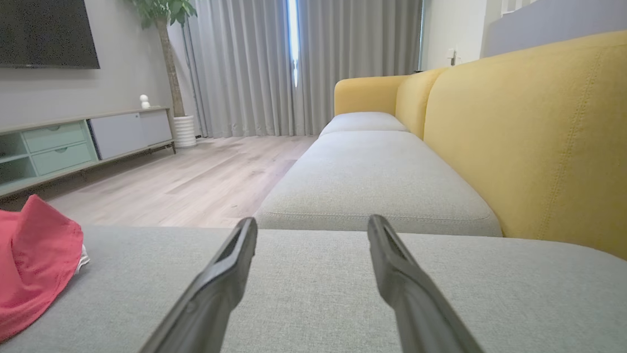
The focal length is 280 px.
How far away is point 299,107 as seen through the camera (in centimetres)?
370.6

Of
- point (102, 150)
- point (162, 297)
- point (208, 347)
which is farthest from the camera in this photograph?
point (102, 150)

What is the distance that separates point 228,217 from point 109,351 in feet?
3.87

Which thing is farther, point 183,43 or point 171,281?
point 183,43

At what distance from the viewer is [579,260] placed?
0.36 metres

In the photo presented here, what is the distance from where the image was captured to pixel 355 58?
3438 mm

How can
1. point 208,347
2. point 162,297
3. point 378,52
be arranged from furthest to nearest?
point 378,52 → point 162,297 → point 208,347

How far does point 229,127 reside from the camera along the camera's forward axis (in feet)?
12.86

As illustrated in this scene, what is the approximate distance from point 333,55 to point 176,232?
3.41m

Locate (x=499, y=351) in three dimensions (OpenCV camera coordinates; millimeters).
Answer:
(158, 148, 217)

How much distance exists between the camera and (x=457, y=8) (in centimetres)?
199.4

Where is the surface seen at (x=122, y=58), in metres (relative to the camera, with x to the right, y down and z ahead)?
(-1.878, -1.163, 2.745)

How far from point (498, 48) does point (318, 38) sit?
7.987 feet

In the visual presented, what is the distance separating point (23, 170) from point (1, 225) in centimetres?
196.9

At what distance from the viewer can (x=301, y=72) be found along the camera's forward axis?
11.762 feet

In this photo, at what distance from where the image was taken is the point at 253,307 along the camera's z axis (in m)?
0.27

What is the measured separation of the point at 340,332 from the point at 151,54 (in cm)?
372.1

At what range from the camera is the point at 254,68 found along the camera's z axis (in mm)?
3665

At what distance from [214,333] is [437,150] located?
4.174ft

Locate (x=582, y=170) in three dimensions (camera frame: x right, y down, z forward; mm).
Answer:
(458, -10, 462)

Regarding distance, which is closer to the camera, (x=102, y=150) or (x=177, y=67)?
(x=102, y=150)

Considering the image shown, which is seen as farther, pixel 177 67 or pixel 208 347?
pixel 177 67

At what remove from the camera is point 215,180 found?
6.558ft
